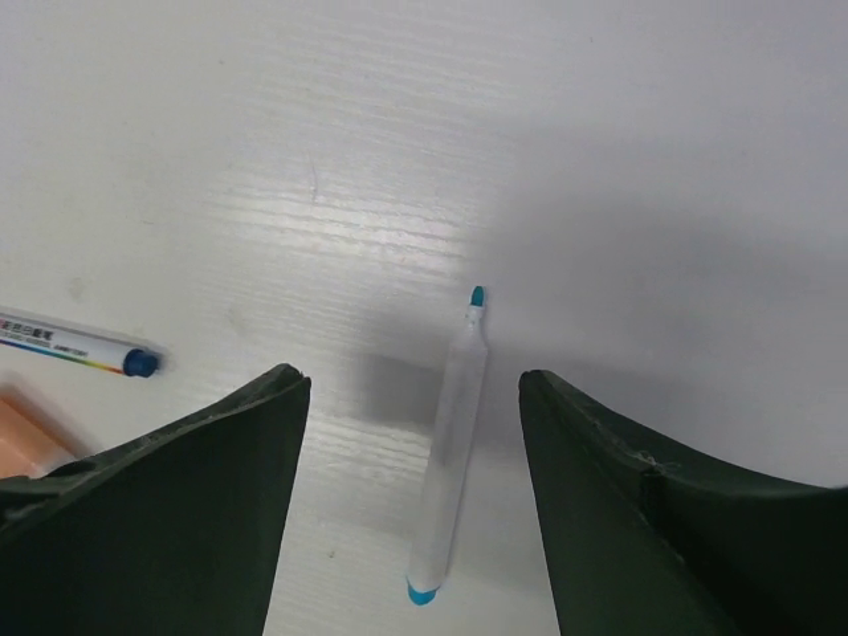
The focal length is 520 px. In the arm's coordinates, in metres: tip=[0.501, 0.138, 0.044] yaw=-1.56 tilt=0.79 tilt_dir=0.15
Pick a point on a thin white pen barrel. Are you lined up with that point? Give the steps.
Thin white pen barrel: at (467, 358)
Where the gripper would land if lowered straight down: (426, 359)
Gap right in the picture: about 0.014 m
Gap up in the picture: about 0.001 m
Picture right, in the arm's axes = (cos(yaw), sin(yaw)) = (cos(-1.56), sin(-1.56)) = (0.011, -1.000)
Picture up, in the arm's axes = (-sin(yaw), cos(yaw)) = (1.000, 0.011)
Move = gap right * picture right + gap up * picture up = 0.014 * (0.011, -1.000) + 0.001 * (1.000, 0.011) = (0.001, -0.014) m
New position = tip + move = (0.501, 0.138) + (0.001, -0.014) = (0.502, 0.124) m
Distance to move = sqrt(0.001^2 + (-0.014)^2) = 0.014 m
Lined up (within 0.02 m)? 0.014 < 0.02, so yes
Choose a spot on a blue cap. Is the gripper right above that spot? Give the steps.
Blue cap: at (139, 363)
Where the gripper would land if lowered straight down: (426, 359)
Gap right in the picture: about -0.104 m
Gap up in the picture: about -0.003 m
Picture right, in the arm's axes = (cos(yaw), sin(yaw)) = (cos(-1.56), sin(-1.56)) = (0.011, -1.000)
Picture up, in the arm's axes = (-sin(yaw), cos(yaw)) = (1.000, 0.011)
Move = gap right * picture right + gap up * picture up = -0.104 * (0.011, -1.000) + (-0.003) * (1.000, 0.011) = (-0.004, 0.104) m
New position = tip + move = (0.501, 0.138) + (-0.004, 0.104) = (0.497, 0.242) m
Distance to move = sqrt((-0.004)^2 + 0.104^2) = 0.104 m
Lined up (within 0.02 m)? 0.104 >= 0.02, so no
